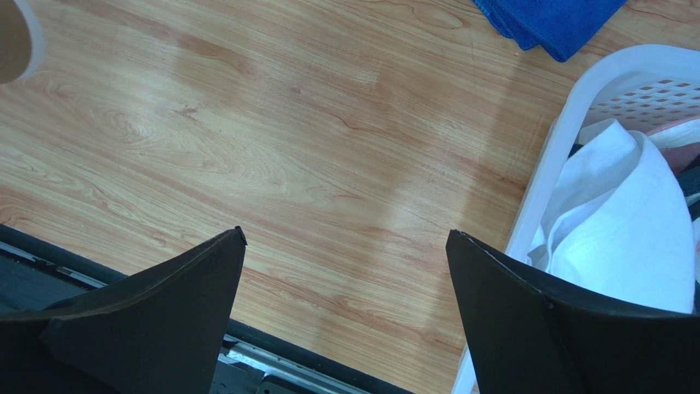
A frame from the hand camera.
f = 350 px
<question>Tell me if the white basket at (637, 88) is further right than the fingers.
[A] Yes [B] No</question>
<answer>[A] Yes</answer>
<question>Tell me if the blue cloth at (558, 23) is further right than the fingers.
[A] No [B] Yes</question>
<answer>[B] Yes</answer>
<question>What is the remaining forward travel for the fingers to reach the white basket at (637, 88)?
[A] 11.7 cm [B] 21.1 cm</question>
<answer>[A] 11.7 cm</answer>
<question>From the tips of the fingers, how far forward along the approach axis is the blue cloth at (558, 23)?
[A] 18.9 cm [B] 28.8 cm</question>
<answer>[A] 18.9 cm</answer>
